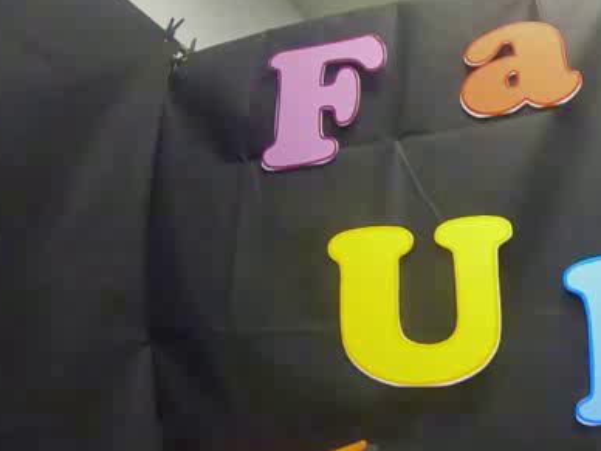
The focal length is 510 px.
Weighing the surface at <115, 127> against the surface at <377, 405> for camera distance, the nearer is the surface at <377, 405>.
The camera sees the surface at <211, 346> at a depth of 90 cm.
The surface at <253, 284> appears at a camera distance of 89 cm.
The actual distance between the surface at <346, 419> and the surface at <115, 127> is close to 74 cm.
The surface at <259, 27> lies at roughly 178 cm from the camera.
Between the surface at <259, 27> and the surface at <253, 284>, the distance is 130 cm.
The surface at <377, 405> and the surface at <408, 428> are 6 cm apart.
